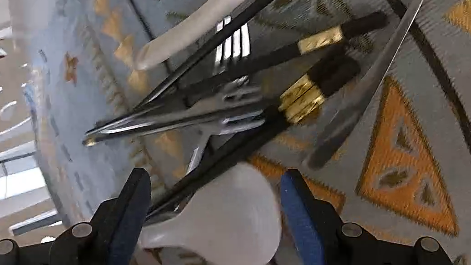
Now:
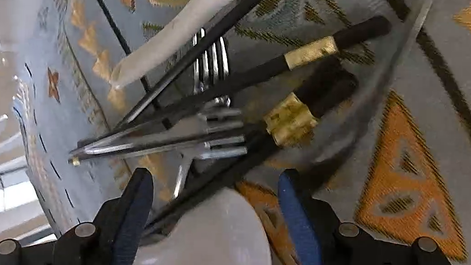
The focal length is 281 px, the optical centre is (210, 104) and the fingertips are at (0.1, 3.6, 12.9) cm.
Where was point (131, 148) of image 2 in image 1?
[150, 126]
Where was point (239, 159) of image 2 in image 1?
[254, 135]
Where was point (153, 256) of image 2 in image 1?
[163, 232]
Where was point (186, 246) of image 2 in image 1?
[197, 221]
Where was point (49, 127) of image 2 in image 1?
[64, 111]
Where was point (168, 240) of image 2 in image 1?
[179, 216]
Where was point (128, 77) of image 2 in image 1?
[151, 60]
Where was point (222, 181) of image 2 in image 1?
[235, 158]
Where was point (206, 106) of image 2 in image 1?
[226, 86]
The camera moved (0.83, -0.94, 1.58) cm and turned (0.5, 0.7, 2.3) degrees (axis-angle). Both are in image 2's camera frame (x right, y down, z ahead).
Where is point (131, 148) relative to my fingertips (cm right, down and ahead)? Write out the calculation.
Same point in image 1: (150, 126)
Lens distortion: too large to triangulate
Depth by eye ≈ 17.6 cm
Right of the camera ≈ -5.1 cm
Down from the camera ≈ 2.8 cm
Offset = (right, down, depth) - fingertips = (-5.1, 2.8, 17.6) - (0.1, 3.6, 12.9) = (-5.2, -0.8, 4.7) cm
Between the fingers? no
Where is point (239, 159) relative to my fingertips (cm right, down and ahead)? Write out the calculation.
Same point in image 1: (254, 135)
Lens distortion: small
Without the rotation = (254, 135) rotated by (-0.5, -0.7, -2.3) degrees = (252, 136)
Disparity in y = 136 - 159 = -23 px
Pixels from centre = 136 - 104 = 32 px
Depth = (focal length * move down - pixels from centre * move ahead) / disparity = (281 * (-0.94) - 32 * 1.58) / (-23) = (-264.14 - 50.56) / (-23) = -314.7 / (-23) = 13.7 cm
Right of the camera = (x - centre x) * depth / focal length = (239 - 210) * 13.7 / 281 = 1.4 cm
Down from the camera = (y - centre y) * depth / focal length = (159 - 104) * 13.7 / 281 = 2.7 cm
Offset = (right, down, depth) - fingertips = (1.4, 2.7, 13.7) - (0.1, 3.6, 12.9) = (1.3, -0.9, 0.8) cm
Between the fingers? maybe
